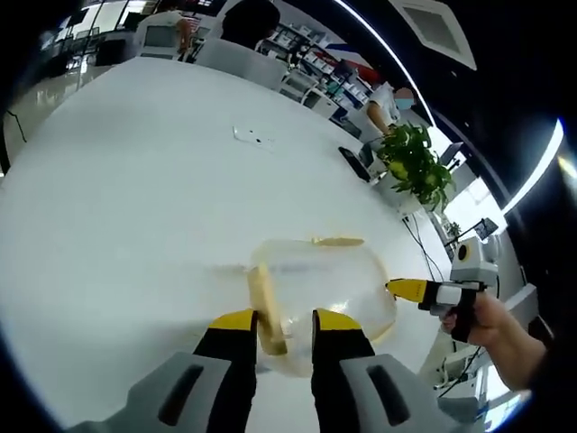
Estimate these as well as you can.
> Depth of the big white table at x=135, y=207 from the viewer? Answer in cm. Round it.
Estimated at 15 centimeters.
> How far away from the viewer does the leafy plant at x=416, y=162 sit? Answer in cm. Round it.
Roughly 53 centimeters from the viewpoint.
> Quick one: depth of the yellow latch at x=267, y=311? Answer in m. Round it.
That's 0.11 meters.
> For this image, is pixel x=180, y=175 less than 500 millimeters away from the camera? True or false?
true
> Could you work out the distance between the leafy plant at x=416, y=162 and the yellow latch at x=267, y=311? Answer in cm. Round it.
roughly 69 centimeters
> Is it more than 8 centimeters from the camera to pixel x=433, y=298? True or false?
true
